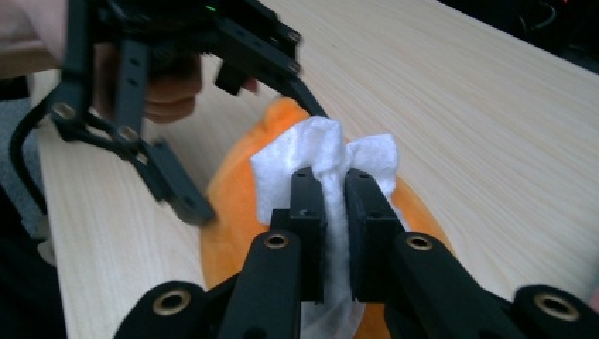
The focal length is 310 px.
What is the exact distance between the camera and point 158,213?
232 millimetres

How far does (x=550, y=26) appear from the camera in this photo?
4.560 feet

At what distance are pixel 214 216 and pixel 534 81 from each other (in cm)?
43.4

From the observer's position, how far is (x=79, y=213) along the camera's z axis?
0.229 m

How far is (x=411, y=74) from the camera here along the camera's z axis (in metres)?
0.373

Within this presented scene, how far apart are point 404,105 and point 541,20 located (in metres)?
1.576

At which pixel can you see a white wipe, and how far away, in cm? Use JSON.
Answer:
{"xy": [321, 160], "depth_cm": 9.9}

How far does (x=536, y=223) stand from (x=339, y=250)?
233 mm

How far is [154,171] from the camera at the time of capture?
0.420 feet

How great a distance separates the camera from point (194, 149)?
277mm

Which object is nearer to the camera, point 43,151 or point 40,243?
point 43,151

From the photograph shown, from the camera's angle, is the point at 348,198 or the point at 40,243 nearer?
the point at 348,198

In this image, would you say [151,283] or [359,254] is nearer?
[359,254]

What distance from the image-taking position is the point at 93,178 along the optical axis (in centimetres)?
25.1

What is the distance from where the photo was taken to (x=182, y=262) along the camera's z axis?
0.208 m

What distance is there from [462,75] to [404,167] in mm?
188

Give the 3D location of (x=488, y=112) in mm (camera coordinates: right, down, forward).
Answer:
(205, -62, 331)

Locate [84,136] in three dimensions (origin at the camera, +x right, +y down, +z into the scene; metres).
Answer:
(-0.086, -0.013, 0.123)
